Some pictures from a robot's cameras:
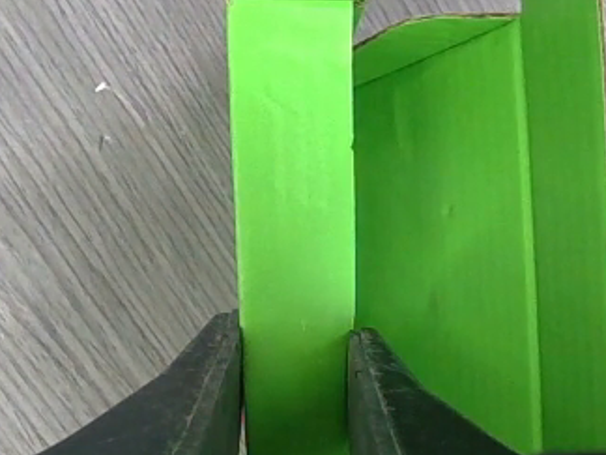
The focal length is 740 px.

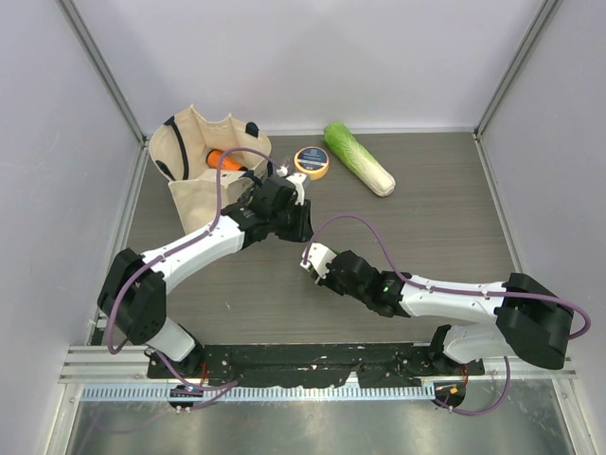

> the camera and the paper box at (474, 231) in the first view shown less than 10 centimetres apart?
no
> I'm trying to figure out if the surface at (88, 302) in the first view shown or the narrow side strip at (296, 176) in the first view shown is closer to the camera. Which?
the narrow side strip at (296, 176) in the first view shown
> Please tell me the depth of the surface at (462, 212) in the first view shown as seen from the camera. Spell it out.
seventeen centimetres
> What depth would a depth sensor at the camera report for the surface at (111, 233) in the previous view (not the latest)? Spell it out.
twenty centimetres
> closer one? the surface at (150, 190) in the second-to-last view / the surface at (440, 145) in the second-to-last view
the surface at (440, 145) in the second-to-last view
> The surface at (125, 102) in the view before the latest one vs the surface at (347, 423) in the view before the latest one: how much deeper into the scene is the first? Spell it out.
seven centimetres
